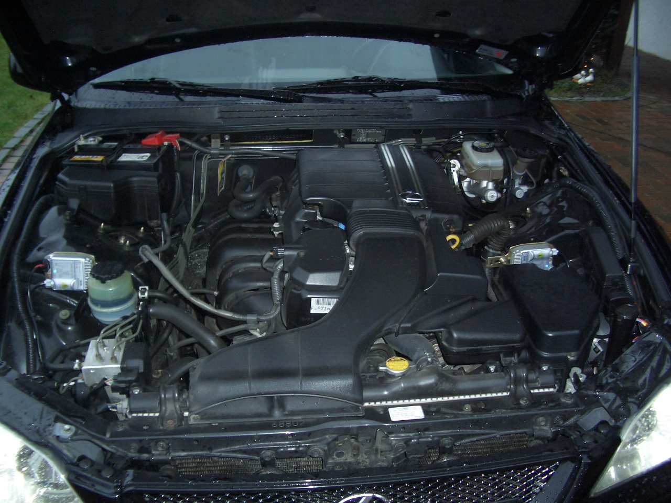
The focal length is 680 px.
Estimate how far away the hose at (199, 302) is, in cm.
134.0
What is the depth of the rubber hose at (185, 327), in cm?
130.5
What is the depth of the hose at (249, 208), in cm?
166.0
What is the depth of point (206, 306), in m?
1.300
